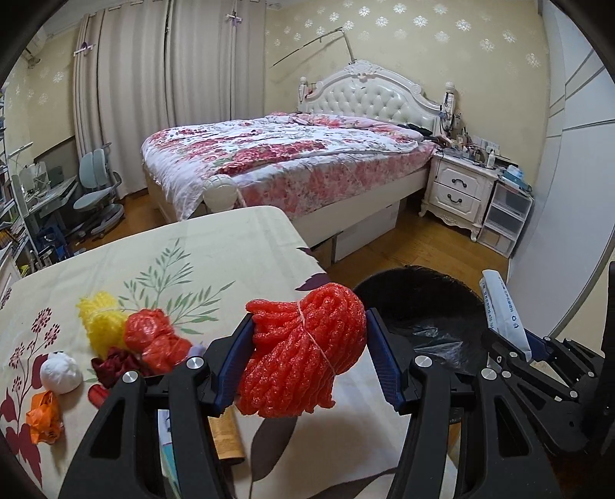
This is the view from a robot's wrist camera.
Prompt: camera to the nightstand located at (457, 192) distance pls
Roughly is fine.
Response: 1462 millimetres.

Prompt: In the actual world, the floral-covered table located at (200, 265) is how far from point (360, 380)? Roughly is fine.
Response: 233 millimetres.

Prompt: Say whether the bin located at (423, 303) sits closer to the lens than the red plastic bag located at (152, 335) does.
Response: No.

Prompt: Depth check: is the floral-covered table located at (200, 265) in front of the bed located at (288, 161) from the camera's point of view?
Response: Yes.

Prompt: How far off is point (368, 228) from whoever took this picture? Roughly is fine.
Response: 1371 millimetres.

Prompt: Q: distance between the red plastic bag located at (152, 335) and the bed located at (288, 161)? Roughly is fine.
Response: 717 millimetres.

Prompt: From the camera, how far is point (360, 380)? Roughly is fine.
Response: 177 millimetres.

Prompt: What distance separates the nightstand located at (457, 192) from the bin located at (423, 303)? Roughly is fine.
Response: 1502 millimetres.

